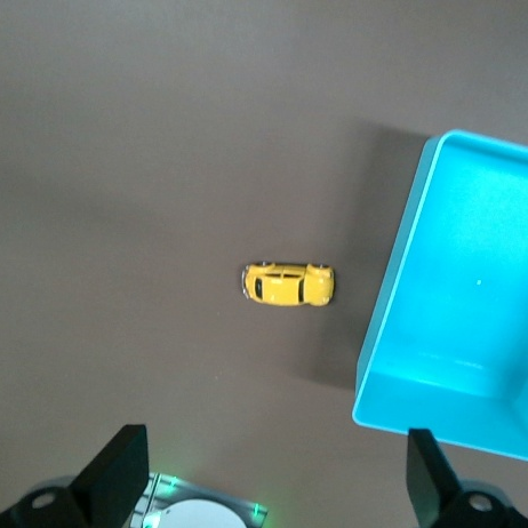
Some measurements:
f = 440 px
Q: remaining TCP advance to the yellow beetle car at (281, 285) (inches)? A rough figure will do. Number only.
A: 14
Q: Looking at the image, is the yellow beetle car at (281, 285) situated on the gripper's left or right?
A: left
